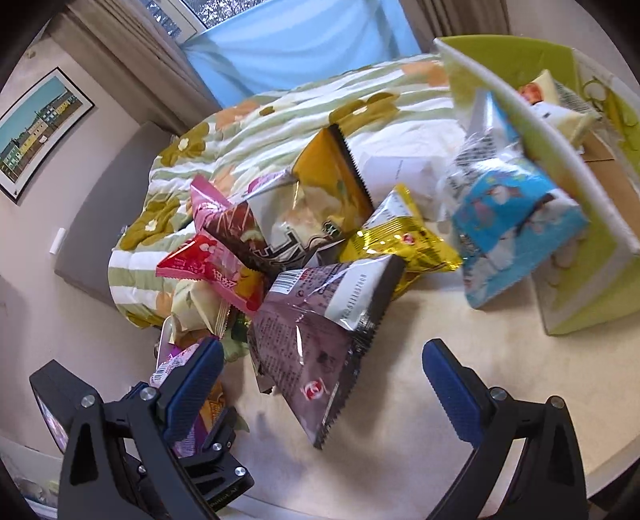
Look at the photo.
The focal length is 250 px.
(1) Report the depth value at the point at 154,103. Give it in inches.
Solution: Estimated at 42 inches.
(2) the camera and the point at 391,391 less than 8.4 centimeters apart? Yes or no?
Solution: no
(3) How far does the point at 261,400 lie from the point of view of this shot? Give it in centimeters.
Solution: The point at 261,400 sits about 22 centimeters away.
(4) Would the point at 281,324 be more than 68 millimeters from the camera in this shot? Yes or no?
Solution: yes
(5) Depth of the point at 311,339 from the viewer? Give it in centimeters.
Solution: Close to 14 centimeters.
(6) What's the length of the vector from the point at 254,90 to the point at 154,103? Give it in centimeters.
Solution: Around 71 centimeters.
